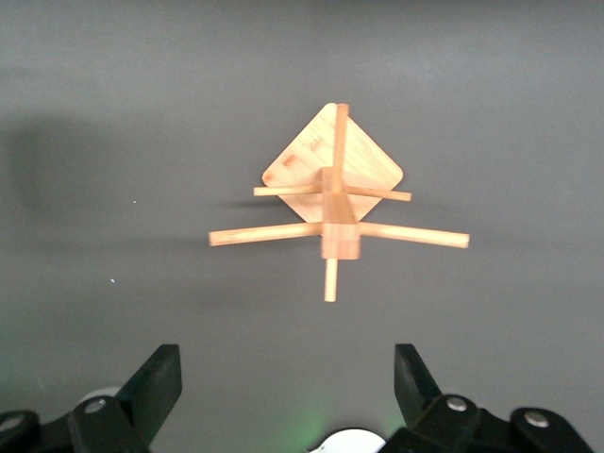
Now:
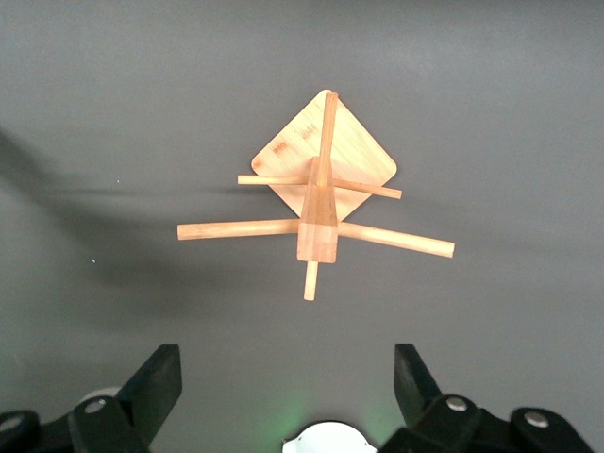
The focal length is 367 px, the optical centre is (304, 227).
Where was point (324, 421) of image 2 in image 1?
[346, 428]
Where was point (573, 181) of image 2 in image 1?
[575, 176]
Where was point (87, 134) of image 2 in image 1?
[104, 158]
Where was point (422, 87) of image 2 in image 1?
[422, 95]
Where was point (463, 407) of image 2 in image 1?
on the gripper
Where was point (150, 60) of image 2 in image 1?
[162, 85]
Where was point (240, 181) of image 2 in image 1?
[255, 193]
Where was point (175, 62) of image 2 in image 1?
[185, 86]
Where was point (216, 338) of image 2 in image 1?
[235, 350]
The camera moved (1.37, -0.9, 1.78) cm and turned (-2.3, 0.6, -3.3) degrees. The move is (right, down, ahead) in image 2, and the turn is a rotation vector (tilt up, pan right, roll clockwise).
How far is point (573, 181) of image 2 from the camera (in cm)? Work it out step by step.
In image 1: (575, 176)
Lens distortion: small
With the camera's turn undone = (575, 176) rotated by (2.3, -0.6, 3.3) degrees = (573, 177)
Disparity in y = 177 - 181 = -4 px, too small to triangulate
Depth by eye ≈ 53.9 cm
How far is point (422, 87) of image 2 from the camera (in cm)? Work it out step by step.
In image 1: (422, 95)
Lens distortion: small
With the camera's turn undone = (422, 95) rotated by (2.3, -0.6, 3.3) degrees = (427, 86)
Disparity in x = 427 - 422 = 5 px, too small to triangulate
Depth by eye ≈ 51.4 cm
